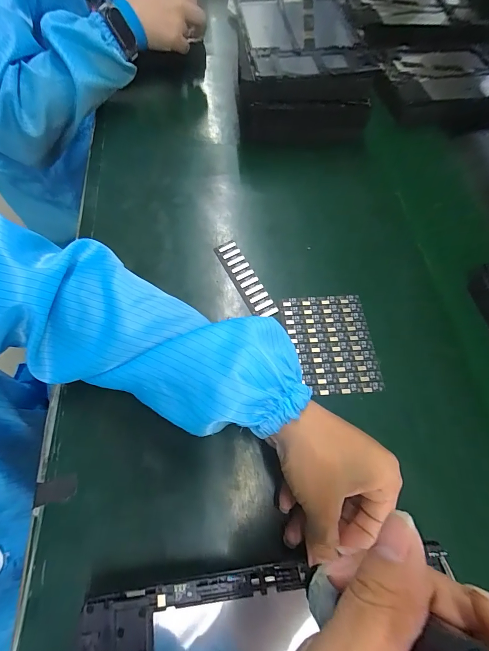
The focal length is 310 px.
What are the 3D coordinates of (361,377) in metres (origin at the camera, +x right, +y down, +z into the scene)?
(0.106, 0.047, 0.300)

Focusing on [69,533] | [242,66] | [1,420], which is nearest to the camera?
[69,533]

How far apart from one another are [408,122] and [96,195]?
0.44 m

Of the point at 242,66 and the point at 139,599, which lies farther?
the point at 242,66

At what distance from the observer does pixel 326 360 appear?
11.96 inches

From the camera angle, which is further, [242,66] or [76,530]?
[242,66]

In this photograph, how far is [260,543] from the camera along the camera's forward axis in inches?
9.53

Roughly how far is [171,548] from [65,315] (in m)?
0.19

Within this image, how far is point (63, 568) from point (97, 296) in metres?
0.20

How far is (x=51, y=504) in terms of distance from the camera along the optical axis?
23.6 centimetres

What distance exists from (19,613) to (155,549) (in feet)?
0.32

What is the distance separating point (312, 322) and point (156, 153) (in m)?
0.30

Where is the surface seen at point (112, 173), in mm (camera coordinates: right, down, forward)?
(-165, -190, 374)

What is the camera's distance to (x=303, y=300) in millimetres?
327

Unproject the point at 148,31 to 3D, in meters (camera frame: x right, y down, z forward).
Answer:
(-0.126, -0.383, 0.390)

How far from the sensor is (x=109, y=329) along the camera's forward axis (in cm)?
21.9

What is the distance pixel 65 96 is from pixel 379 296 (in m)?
0.43

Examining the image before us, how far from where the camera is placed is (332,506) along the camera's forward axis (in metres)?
0.20

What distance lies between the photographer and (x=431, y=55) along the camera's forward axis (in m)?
0.53

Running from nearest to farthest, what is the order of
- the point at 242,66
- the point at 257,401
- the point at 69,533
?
the point at 257,401 → the point at 69,533 → the point at 242,66

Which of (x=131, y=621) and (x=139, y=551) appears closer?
(x=131, y=621)

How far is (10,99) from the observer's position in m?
0.33

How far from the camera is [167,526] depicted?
9.44 inches
